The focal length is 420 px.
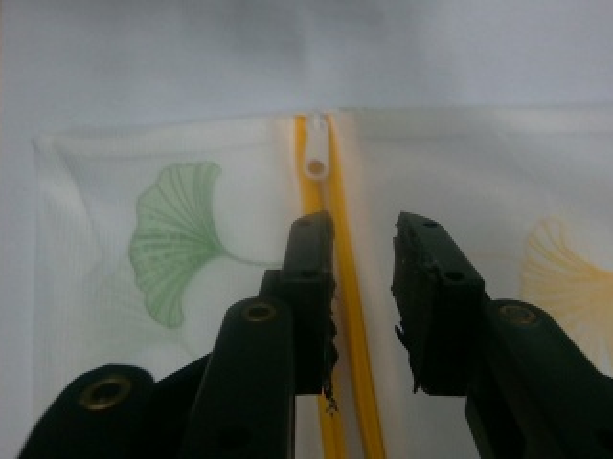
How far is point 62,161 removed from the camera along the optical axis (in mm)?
148

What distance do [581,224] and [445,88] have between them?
0.246ft

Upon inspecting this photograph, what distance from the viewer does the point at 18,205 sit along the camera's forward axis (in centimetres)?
14.4

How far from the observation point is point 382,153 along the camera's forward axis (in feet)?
0.514

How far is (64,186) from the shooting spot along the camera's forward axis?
14.6 centimetres

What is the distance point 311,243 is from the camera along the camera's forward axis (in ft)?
0.286

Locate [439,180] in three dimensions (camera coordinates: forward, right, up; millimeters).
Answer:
(154, 50, 18)

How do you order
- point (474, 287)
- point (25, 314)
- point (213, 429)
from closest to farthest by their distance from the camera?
point (213, 429) < point (474, 287) < point (25, 314)

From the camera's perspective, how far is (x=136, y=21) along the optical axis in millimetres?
162

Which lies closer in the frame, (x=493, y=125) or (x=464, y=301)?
(x=464, y=301)

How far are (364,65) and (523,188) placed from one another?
0.079 m

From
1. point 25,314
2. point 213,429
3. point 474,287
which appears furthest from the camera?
point 25,314

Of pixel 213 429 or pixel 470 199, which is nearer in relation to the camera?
pixel 213 429

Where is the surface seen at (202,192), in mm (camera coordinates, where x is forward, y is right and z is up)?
(149, -37, 13)

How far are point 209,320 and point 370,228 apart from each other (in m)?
0.062

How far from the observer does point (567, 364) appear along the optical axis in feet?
0.193

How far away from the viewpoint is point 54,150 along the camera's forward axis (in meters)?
0.149

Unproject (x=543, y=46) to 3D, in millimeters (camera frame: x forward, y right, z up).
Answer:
(174, 102, 79)

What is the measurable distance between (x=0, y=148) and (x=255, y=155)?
0.291 feet

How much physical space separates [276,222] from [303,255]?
64mm

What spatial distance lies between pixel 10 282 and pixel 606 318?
207mm

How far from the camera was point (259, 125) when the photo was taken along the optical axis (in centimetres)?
15.6

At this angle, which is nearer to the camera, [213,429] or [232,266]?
[213,429]
